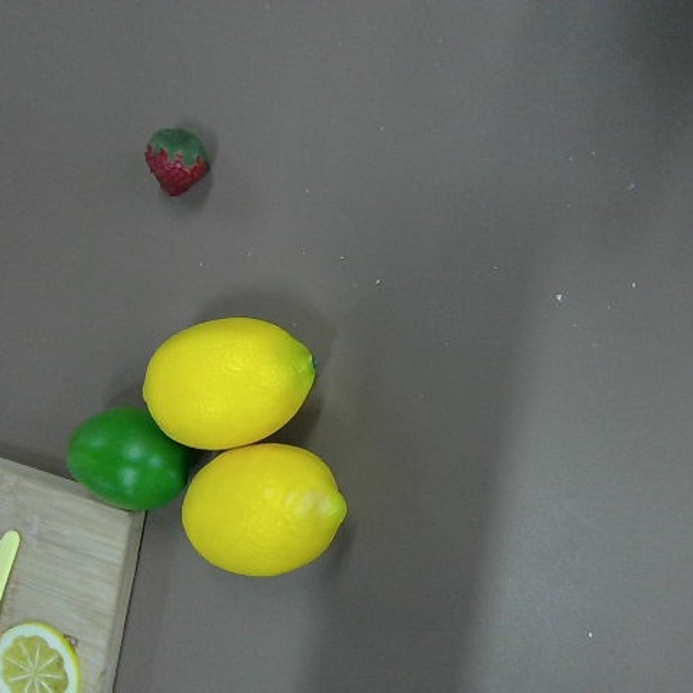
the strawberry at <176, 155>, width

about 3.0 centimeters

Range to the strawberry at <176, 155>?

about 35.8 centimeters

